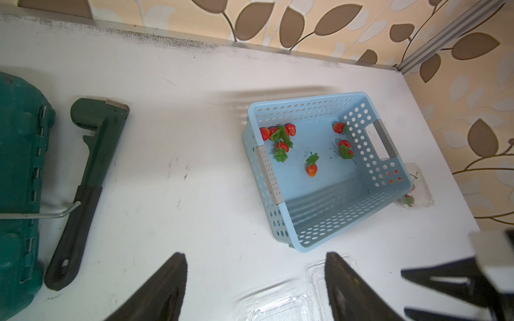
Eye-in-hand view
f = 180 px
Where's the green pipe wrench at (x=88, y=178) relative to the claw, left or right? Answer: left
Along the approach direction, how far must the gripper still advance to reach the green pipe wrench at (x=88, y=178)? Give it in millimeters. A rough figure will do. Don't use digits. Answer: one hundred thirty-three millimetres
